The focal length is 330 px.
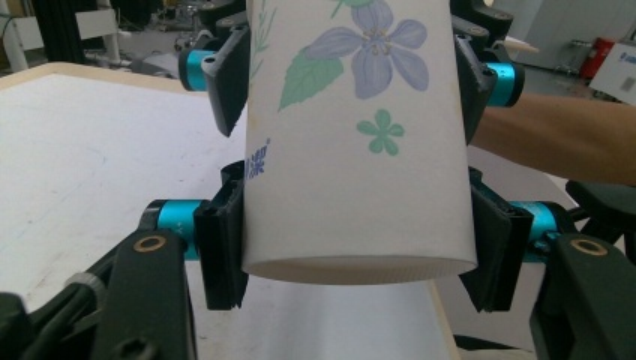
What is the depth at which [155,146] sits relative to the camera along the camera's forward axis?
36.0 cm

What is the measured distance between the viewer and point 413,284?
253 millimetres

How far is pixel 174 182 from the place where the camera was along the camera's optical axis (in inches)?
12.24

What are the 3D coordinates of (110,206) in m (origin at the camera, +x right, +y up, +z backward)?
(-0.173, -0.022, -0.269)

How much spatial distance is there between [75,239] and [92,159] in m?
0.115

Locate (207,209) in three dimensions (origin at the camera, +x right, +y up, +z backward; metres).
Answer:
(-0.024, -0.006, -0.071)

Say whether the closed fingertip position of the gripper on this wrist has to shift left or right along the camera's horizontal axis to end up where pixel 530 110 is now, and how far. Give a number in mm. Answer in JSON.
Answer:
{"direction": "right", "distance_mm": 152}

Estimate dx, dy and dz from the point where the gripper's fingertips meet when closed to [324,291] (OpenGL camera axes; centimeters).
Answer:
(-0.5, -7.3, -11.9)

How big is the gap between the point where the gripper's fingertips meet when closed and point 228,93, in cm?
5.9

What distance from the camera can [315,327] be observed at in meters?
0.209

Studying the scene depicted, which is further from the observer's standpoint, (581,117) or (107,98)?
(107,98)

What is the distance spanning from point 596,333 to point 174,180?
1.057ft

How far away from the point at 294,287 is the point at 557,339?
186 mm

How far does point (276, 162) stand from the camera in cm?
6.3

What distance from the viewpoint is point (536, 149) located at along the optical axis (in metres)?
0.252

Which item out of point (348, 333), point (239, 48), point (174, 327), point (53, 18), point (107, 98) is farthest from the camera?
point (53, 18)

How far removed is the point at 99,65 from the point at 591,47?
21.096ft

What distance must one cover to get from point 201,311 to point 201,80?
0.150 meters

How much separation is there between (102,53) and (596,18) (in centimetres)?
631.4

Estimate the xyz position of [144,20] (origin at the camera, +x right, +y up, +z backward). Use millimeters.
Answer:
(-1746, 1607, -3248)

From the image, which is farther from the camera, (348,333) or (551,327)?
(348,333)

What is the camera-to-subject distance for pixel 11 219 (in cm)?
24.0

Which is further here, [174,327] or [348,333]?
[348,333]

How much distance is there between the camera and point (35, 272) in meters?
0.208

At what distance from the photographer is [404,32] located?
6.0 centimetres

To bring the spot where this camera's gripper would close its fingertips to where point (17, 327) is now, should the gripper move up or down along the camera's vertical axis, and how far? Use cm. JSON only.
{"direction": "down", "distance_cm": 1.7}

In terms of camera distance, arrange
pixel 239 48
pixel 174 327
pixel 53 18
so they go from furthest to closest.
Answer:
pixel 53 18, pixel 239 48, pixel 174 327
